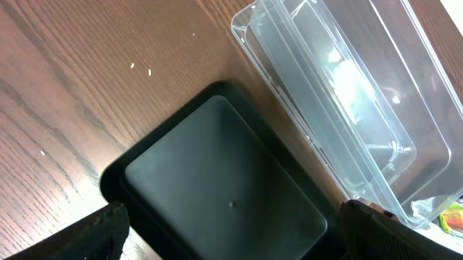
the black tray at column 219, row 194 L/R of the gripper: left
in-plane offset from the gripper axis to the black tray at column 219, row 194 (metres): 0.02 left; 0.13 down
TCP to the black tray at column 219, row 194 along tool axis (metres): 0.16
